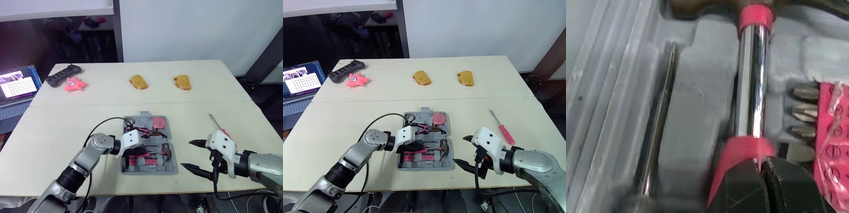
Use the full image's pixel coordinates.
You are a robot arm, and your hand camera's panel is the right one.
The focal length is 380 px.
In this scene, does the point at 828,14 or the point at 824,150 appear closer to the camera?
the point at 824,150

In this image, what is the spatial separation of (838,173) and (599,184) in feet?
0.225

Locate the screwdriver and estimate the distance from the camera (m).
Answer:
(651, 152), 0.113 m

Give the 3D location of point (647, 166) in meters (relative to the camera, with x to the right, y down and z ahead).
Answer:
(-0.017, 0.018, 0.111)

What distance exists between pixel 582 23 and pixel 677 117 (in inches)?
1.97

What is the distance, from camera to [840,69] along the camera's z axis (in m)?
0.127

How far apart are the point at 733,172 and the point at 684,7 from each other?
0.078 m

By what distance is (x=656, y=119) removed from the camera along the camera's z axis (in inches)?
4.69

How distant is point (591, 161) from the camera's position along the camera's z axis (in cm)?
10.5

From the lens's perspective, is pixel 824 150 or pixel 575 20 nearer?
pixel 824 150

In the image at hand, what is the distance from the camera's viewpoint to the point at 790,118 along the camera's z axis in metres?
0.125

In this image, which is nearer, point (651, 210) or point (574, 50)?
point (651, 210)

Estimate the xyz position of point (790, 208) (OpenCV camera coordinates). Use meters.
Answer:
(0.015, 0.019, 0.067)

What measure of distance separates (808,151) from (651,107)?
2.03 inches

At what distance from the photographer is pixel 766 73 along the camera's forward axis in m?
0.128

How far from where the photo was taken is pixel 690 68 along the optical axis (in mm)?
126

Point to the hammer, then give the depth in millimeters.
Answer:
(749, 56), 129 millimeters

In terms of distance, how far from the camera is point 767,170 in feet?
0.305

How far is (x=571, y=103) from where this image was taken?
11.5 cm
